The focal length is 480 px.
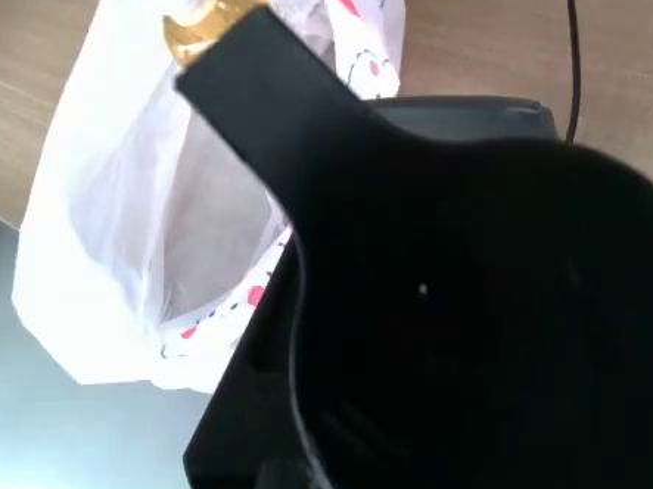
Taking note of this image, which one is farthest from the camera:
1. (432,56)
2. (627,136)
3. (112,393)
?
(112,393)

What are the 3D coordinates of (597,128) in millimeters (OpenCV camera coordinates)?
(185, -79, 313)

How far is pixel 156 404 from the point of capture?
1.283 m

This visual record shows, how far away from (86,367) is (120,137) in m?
0.165

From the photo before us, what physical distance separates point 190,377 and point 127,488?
3.669ft

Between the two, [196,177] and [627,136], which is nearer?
[627,136]

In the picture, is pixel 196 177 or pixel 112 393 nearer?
pixel 196 177

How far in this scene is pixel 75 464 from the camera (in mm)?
1324

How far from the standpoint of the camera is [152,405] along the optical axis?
1286 mm

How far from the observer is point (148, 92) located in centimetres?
37.2

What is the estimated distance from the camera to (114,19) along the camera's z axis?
358mm

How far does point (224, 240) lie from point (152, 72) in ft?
0.455

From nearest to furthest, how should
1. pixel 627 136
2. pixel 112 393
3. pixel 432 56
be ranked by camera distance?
pixel 627 136 → pixel 432 56 → pixel 112 393

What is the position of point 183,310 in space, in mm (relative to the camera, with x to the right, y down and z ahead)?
(-115, 53, 400)

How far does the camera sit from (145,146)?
0.389 meters

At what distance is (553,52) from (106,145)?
33.3cm

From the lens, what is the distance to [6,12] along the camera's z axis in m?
0.609

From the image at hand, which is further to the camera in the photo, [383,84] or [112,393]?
[112,393]

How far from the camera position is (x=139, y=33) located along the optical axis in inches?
14.34

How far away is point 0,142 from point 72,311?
31.8cm

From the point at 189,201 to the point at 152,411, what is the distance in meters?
1.035

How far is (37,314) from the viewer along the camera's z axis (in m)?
0.337

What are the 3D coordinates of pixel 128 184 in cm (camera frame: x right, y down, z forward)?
(-15.2, -4.6, 38.6)
